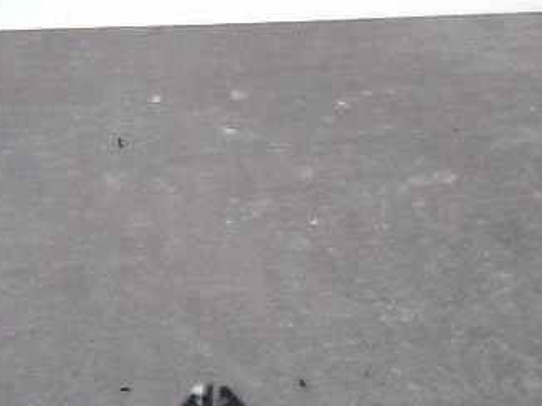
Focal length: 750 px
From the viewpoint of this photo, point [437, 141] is 0.530 meters away.
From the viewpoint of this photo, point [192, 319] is 0.341 meters away.
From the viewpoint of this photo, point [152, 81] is 0.614 meters away.
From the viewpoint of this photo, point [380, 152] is 0.510 meters away.
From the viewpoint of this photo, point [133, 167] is 0.478 meters away.
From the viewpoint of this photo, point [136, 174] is 0.468 meters away.
